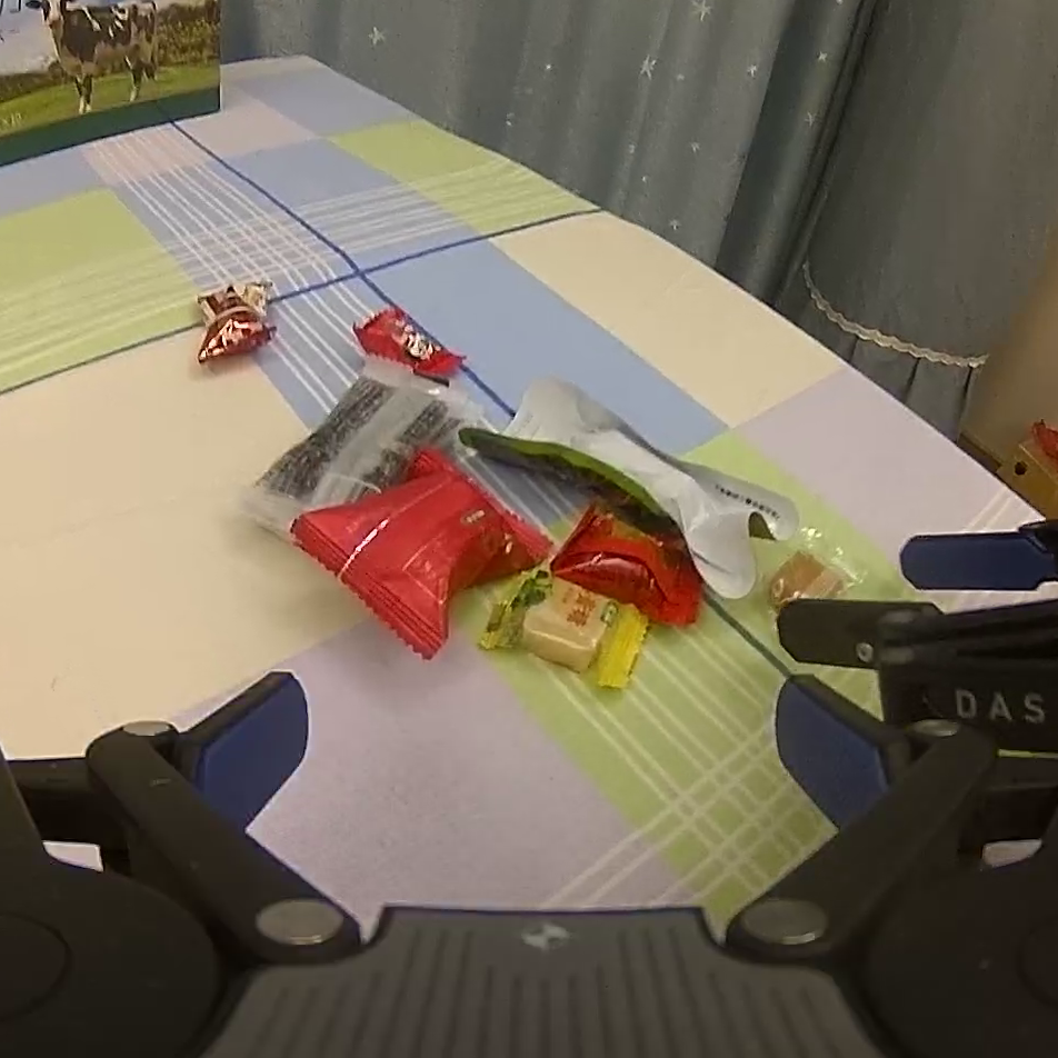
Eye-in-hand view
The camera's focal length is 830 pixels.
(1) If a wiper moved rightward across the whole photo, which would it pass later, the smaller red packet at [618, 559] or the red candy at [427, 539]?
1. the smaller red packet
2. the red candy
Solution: 1.
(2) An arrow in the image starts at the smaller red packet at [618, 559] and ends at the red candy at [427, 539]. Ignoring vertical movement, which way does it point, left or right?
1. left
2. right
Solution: 1.
